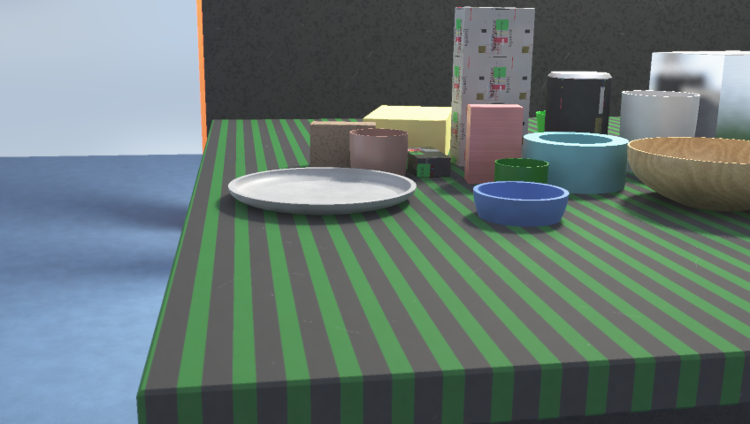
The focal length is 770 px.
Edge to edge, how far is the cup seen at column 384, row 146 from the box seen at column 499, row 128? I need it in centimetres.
Approximately 6 centimeters

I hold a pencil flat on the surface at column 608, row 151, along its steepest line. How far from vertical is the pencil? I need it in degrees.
Approximately 0°

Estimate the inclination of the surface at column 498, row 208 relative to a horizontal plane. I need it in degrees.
Approximately 79°

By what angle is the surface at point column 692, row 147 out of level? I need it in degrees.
Approximately 80°

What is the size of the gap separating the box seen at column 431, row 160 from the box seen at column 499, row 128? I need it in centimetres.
Approximately 2 centimeters

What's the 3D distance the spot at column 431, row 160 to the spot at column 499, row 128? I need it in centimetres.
Approximately 8 centimeters

